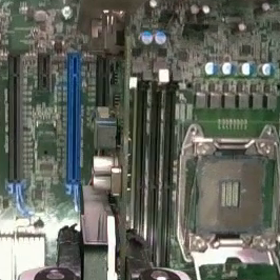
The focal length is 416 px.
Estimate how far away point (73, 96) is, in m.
0.291
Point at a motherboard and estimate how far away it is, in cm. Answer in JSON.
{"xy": [43, 143], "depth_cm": 29.9}
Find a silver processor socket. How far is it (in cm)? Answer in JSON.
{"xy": [229, 189], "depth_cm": 30.5}
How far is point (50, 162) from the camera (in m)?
0.301
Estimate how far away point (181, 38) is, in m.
0.296
